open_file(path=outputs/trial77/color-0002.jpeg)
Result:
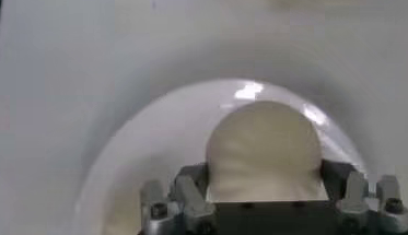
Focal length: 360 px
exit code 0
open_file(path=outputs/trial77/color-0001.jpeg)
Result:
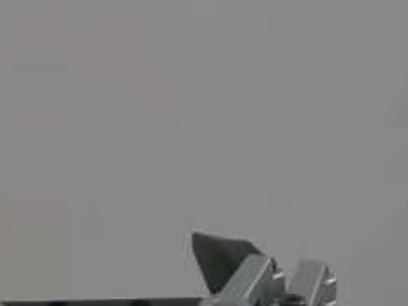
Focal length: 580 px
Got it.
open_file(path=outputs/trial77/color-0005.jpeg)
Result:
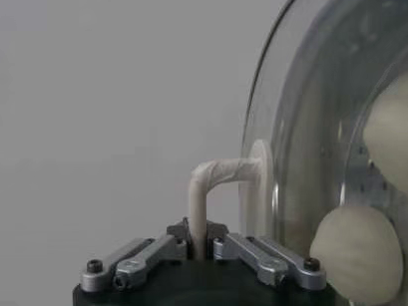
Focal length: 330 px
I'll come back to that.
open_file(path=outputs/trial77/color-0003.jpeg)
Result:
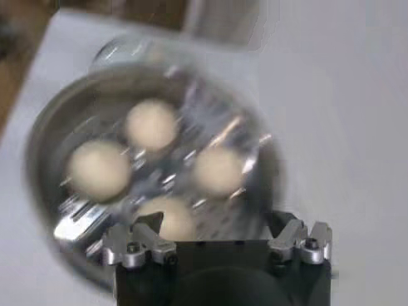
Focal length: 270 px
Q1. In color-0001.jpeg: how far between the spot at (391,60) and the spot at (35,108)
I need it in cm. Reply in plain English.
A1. Straight-line distance, the spot at (391,60) to the spot at (35,108): 32.6 cm.

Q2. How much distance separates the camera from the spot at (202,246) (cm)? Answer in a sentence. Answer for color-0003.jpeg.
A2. The spot at (202,246) has a depth from the camera of 16.3 cm.

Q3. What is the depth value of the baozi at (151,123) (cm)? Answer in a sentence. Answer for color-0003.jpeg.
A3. From the lens, the baozi at (151,123) is about 35.9 cm away.

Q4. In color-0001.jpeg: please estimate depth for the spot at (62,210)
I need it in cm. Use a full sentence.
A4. The distance between the camera and the spot at (62,210) comes out to 50.3 cm.

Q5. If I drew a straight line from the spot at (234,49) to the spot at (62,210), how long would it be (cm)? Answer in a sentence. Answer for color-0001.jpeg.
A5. The actual distance between the spot at (234,49) and the spot at (62,210) is close to 20.8 cm.

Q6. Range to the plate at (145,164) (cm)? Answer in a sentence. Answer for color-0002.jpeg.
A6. The camera sees the plate at (145,164) at a depth of 30.4 cm.

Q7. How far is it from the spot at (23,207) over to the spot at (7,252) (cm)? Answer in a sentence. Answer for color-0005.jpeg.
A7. Going straight from the spot at (23,207) to the spot at (7,252) covers 7.0 cm.

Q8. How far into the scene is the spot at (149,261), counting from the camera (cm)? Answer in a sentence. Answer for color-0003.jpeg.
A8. From where the picture was taken, the spot at (149,261) is about 15.0 cm away.

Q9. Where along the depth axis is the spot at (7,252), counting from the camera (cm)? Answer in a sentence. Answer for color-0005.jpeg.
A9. The distance from the camera to the spot at (7,252) is 46.0 cm.

